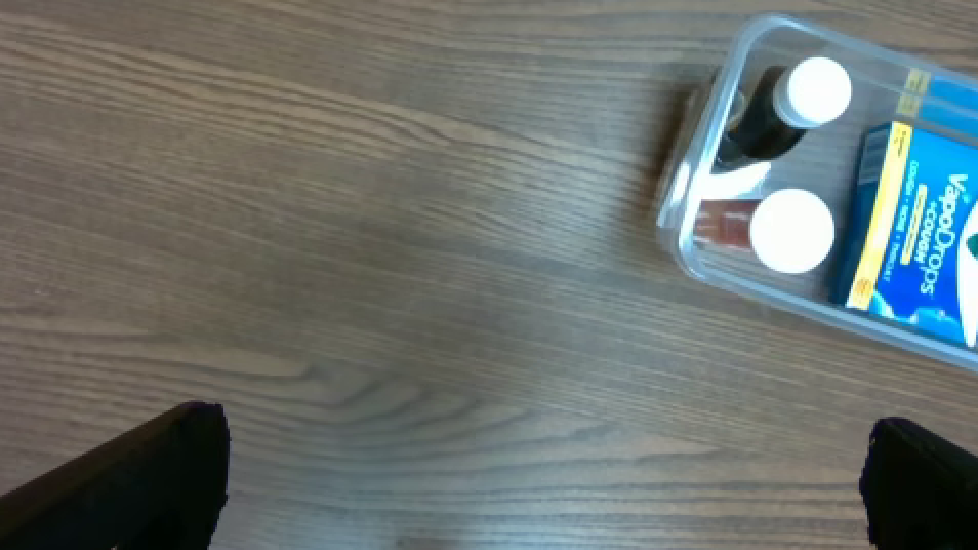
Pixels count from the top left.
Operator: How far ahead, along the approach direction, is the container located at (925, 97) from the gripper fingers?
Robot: The container located at (925, 97): 27.9cm.
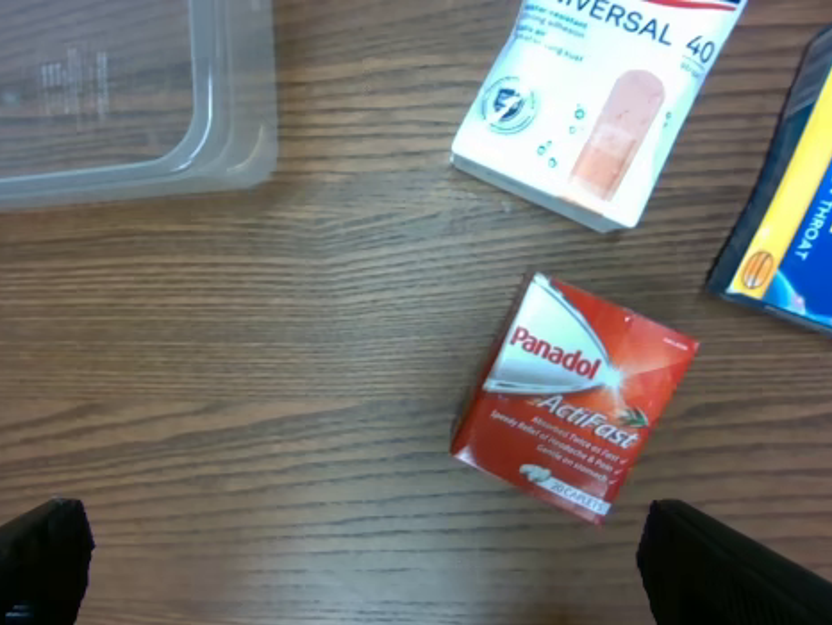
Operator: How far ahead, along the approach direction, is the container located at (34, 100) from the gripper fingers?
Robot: The container located at (34, 100): 25.6cm.
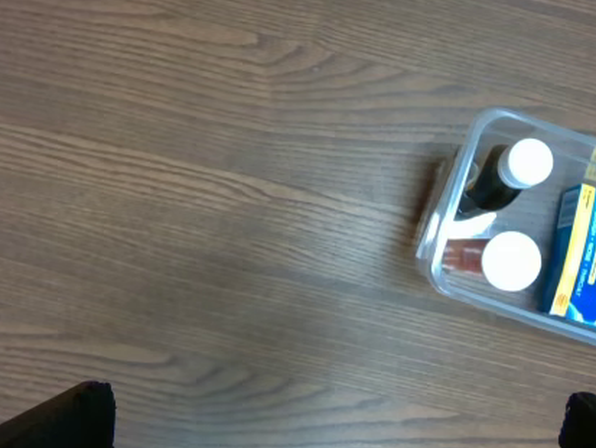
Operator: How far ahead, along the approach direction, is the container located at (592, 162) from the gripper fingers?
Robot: The container located at (592, 162): 28.1cm.
